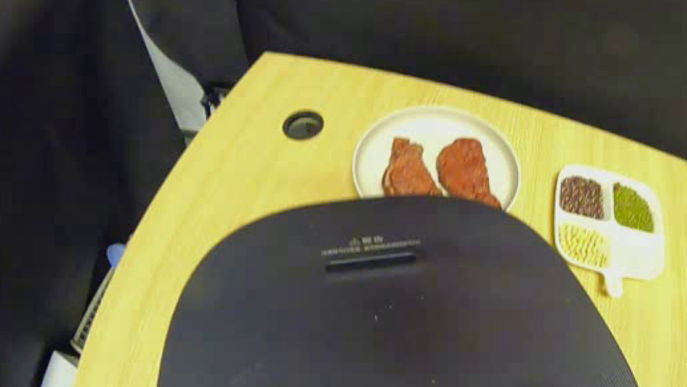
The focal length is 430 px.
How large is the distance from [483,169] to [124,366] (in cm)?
51.6

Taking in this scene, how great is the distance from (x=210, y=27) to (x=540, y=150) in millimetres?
739

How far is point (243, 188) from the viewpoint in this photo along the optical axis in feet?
1.786

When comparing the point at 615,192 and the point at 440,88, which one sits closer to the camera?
the point at 615,192

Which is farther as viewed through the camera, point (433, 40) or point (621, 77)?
point (433, 40)

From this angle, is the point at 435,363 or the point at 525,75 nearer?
the point at 435,363

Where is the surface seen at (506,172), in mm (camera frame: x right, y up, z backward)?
(208, 34, -517)

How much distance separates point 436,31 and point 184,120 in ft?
2.943

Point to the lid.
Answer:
(392, 329)

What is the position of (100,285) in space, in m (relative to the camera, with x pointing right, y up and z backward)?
(-0.709, -0.255, -1.040)

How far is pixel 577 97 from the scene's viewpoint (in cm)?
55.8

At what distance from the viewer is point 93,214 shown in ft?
3.109

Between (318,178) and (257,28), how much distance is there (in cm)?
41.0

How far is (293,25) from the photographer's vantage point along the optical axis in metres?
0.689

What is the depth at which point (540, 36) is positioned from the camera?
49.7 centimetres

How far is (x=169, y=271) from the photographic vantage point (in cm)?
48.0

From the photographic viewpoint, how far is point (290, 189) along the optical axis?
21.11 inches

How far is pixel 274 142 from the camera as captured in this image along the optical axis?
58.9 cm
